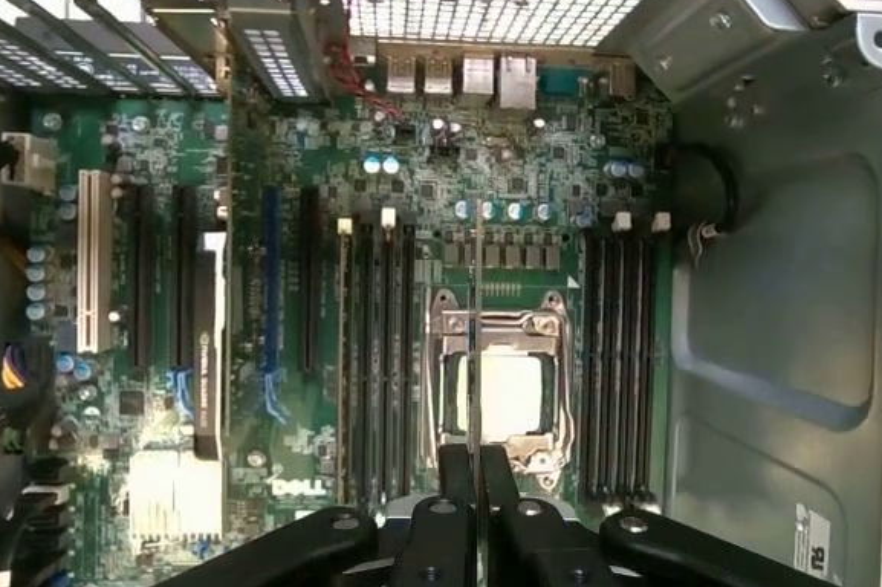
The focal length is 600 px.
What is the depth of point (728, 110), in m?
0.259
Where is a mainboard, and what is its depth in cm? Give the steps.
Position in the image: (266, 364)
Endpoints: (56, 361), (668, 309)
Size in pixels = sqrt((668 - 56)^2 + (361 - 309)^2) = 614 px
True size ≈ 30.6 cm
Distance from the camera = focal length * true size / size in pixels = 600 * 30.6 / 614 = 29.9 cm
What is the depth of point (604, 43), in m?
0.266
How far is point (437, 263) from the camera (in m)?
0.305
